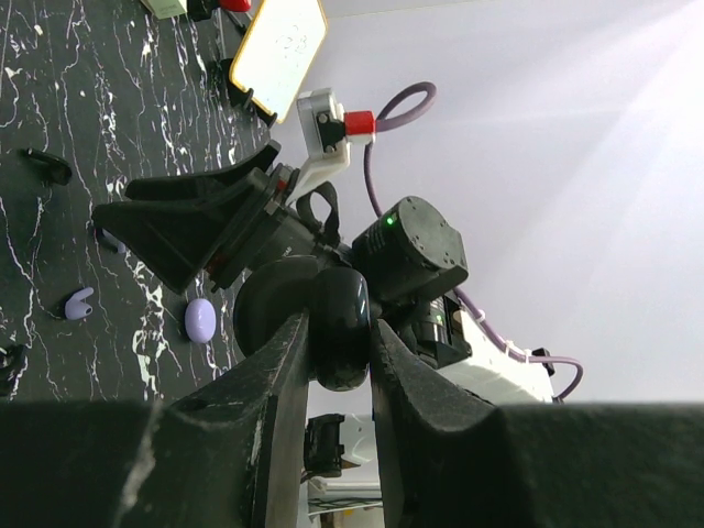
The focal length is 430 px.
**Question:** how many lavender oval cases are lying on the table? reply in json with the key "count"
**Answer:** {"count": 1}

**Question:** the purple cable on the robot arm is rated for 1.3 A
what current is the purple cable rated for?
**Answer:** the purple cable is rated for 1.3 A.

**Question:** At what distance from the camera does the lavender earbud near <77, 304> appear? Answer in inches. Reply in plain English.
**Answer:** The lavender earbud near <77, 304> sits about 11.9 inches away.

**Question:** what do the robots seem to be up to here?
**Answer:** handling earbuds and their cases

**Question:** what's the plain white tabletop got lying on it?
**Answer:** the tabletop's actually black with white veins

